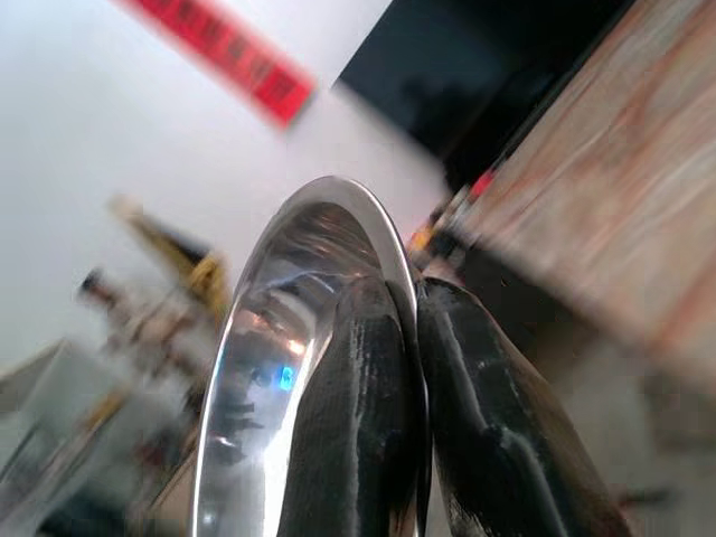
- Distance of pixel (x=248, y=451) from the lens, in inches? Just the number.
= 7.8
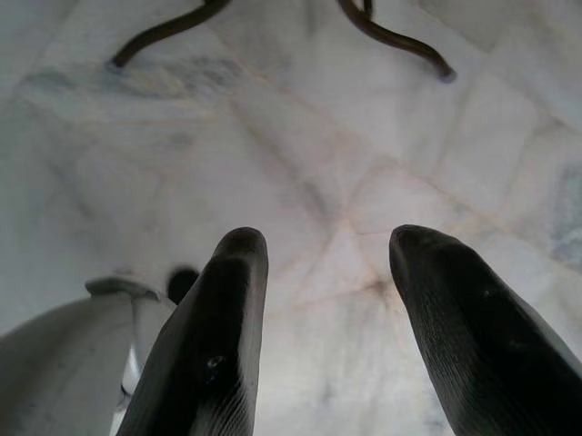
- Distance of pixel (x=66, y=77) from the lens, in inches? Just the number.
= 27.1
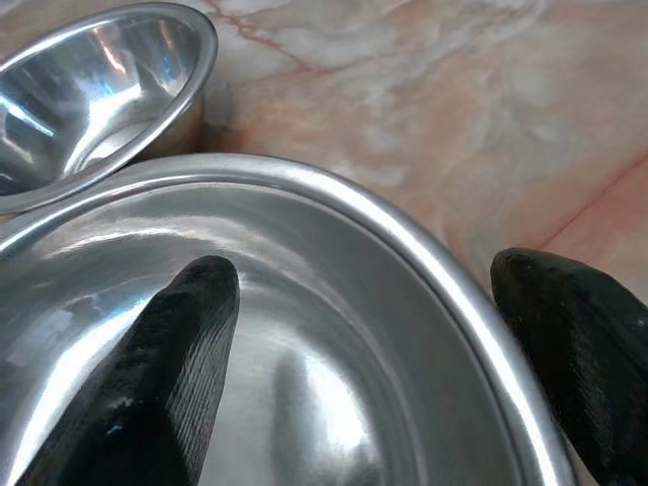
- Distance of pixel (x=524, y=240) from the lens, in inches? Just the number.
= 5.4
